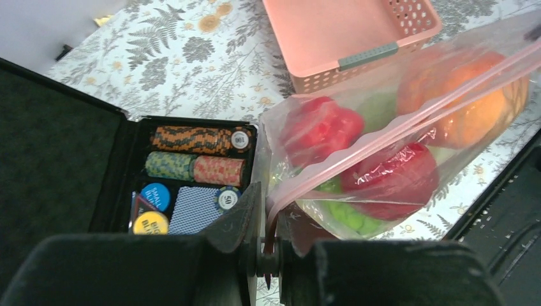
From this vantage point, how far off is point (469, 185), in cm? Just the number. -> 37.1
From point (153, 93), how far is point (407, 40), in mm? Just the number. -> 413
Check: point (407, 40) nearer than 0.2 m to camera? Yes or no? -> no
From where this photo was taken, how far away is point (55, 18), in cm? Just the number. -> 51.6
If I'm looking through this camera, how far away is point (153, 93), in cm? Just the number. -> 48.9
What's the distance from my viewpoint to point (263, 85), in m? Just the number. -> 0.461
